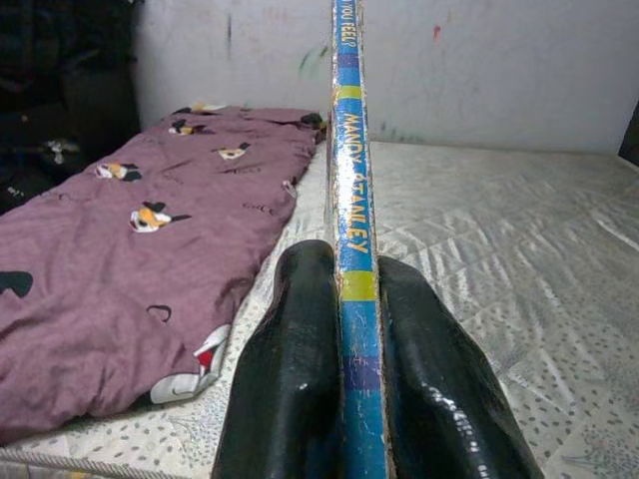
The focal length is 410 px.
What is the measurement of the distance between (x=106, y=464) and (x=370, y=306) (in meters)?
0.49

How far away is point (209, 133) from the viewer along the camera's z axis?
140.9 centimetres

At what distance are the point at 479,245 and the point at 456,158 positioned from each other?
2.040 ft

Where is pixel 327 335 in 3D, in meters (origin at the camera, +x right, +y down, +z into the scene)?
(0.001, 0.016, 0.065)

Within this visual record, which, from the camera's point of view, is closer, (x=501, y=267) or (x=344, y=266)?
(x=344, y=266)

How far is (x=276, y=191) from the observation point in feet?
3.34

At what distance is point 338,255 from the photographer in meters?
0.08

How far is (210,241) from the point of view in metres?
0.81

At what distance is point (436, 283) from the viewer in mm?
739

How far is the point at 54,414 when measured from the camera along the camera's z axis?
0.46 metres

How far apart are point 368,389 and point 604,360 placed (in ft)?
2.23

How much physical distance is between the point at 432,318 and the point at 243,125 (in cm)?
146.5

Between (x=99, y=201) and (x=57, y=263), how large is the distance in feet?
0.89

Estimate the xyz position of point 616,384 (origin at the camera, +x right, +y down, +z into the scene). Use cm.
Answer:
(40.2, 19.8, 54.9)

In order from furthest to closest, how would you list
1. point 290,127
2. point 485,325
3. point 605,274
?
point 290,127 → point 605,274 → point 485,325

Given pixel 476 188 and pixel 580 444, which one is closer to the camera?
pixel 580 444

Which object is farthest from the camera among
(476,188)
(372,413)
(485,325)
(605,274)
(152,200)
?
(476,188)

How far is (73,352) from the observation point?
0.49 m

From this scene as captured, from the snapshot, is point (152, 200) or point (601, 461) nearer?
point (601, 461)

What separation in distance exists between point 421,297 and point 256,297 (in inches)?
25.05

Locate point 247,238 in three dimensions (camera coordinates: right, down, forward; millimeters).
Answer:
(-146, -1, 822)

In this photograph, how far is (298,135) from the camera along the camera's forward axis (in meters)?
1.40

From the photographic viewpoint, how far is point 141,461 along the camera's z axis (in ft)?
1.45
